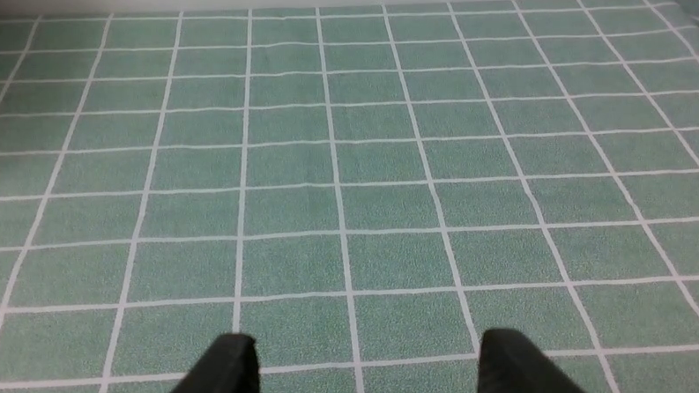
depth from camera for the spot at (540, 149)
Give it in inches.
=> 17.0 in.
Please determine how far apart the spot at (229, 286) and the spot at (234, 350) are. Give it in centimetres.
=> 23.9 cm.
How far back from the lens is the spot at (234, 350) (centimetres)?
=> 10.8 cm.
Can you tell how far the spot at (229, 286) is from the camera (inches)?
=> 13.5 in.
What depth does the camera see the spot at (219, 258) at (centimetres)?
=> 35.8 cm.
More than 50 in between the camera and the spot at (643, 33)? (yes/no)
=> No.
